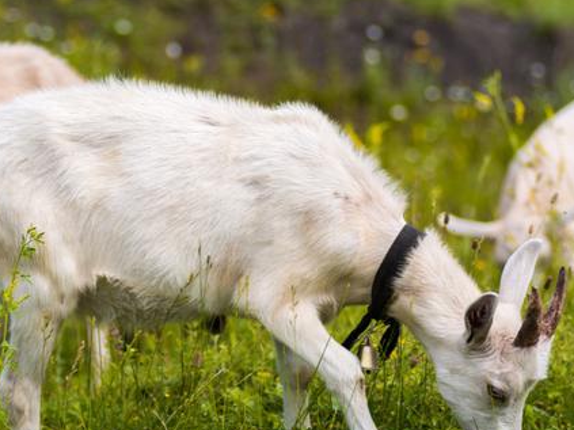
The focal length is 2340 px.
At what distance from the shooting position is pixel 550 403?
9.32 m

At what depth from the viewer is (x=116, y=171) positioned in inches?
332

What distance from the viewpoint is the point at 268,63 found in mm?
21315

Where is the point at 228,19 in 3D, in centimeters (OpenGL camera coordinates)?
(-55, 183, -2190)

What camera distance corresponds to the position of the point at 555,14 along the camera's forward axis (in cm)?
2357

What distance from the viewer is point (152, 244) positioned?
326 inches

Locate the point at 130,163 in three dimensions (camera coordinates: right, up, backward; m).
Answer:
(-0.56, 0.19, -8.42)

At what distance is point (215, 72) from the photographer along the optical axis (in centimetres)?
2079

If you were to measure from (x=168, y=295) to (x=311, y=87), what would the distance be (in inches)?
505

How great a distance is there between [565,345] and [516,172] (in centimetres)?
478

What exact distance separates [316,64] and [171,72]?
3.05 meters

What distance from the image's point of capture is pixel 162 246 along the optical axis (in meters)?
8.28

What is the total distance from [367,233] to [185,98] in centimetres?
105

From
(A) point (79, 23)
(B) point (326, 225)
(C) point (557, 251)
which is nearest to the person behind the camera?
(B) point (326, 225)

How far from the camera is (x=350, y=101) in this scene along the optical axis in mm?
21208

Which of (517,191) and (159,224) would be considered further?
(517,191)

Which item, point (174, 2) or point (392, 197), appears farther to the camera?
point (174, 2)

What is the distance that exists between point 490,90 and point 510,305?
2.43 m

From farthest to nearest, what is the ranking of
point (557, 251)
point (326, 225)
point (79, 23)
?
point (79, 23) → point (557, 251) → point (326, 225)

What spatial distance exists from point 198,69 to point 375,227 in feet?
40.1

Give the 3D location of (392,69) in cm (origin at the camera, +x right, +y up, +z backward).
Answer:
(100, 137, -2211)

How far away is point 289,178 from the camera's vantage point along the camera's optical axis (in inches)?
325

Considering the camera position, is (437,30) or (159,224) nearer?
(159,224)
